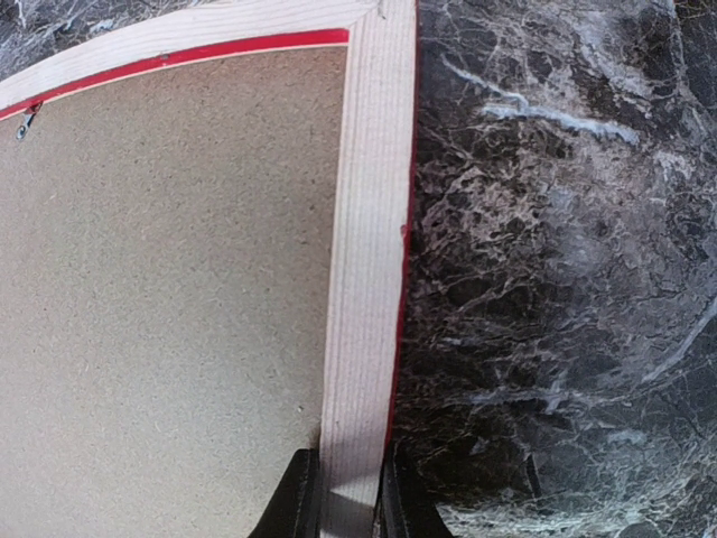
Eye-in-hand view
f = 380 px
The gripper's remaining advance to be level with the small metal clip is 7.5 centimetres.
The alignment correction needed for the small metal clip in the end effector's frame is 14.2 centimetres left and 9.9 centimetres up.
